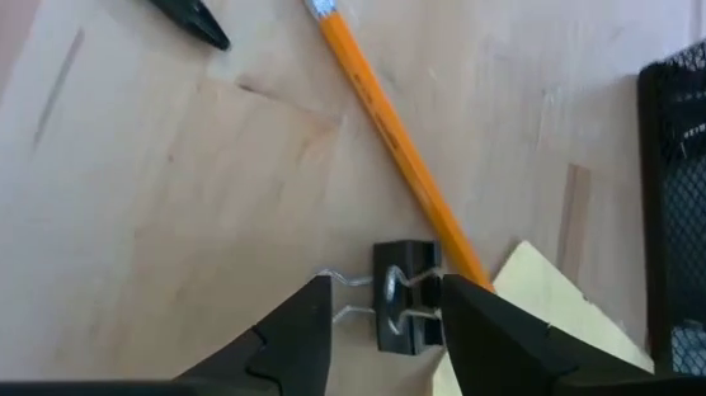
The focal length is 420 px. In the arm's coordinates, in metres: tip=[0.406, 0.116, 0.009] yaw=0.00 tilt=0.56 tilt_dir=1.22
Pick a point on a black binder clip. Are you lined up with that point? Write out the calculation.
Black binder clip: pixel (405, 311)
Spot straight below the gripper: (384, 296)
Offset right in the image ~ 0.006 m
Offset up in the image ~ -0.004 m
Image right, in the arm's axes = (cos(yaw), sin(yaw)) = (cos(0.00), sin(0.00)) = (1.000, 0.000)
Image up, in the arm's axes = (-sin(yaw), cos(yaw)) = (0.000, 1.000)
Move = offset right * image right + offset up * image up = 0.006 * (1.000, 0.000) + (-0.004) * (0.000, 1.000) = (0.006, -0.004) m
Goal = tip + move = (0.406, 0.116) + (0.006, -0.004) = (0.412, 0.112) m
Distance to move = sqrt(0.006**2 + (-0.004)**2) = 0.007 m
Lined up (within 0.02 m)? 0.007 < 0.02, so yes
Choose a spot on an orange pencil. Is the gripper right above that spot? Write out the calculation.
Orange pencil: pixel (389, 140)
Spot straight below the gripper: (384, 296)
Offset right in the image ~ 0.003 m
Offset up in the image ~ 0.050 m
Image right, in the arm's axes = (cos(yaw), sin(yaw)) = (cos(0.00), sin(0.00)) = (1.000, 0.000)
Image up, in the arm's axes = (-sin(yaw), cos(yaw)) = (0.000, 1.000)
Move = offset right * image right + offset up * image up = 0.003 * (1.000, 0.000) + 0.050 * (0.000, 1.000) = (0.003, 0.050) m
Goal = tip + move = (0.406, 0.116) + (0.003, 0.050) = (0.409, 0.166) m
Distance to move = sqrt(0.003**2 + 0.050**2) = 0.050 m
Lined up (within 0.02 m)? 0.050 >= 0.02, so no
